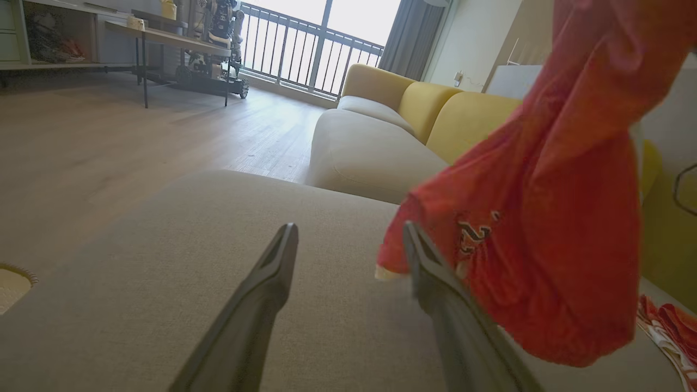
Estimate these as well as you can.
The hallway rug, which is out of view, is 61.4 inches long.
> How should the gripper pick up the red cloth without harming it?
Pinch a fold of the fabric gently and lift it slowly so it doesn't snag or stretch.
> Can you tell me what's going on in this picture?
A gripper is reaching over a grey and yellow sofa beside a hanging piece of red fabric, in a bright room with a railing outside the window.
> Between the garment at [550, 217] and the spot at [456, 106], how far is it? Measure in feet. Tell me briefly.
About 4.6 feet apart.
> Any idea how far the spot at [346, 86] is from the spot at [118, 263]? Measure in feet. Tell me briefly.
roughly 9.1 feet
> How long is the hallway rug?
61.4 inches
> what is distance of the garment at [550, 217] to the camera
Measure in feet. Tell me briefly.
Somewhere near 0.6 feet.
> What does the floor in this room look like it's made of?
It looks like light wood or a wood-effect laminate.
> What's the range from the camera to the spot at [346, 86]? Measure in feet. Tell me briefly.
9.1 feet or so.
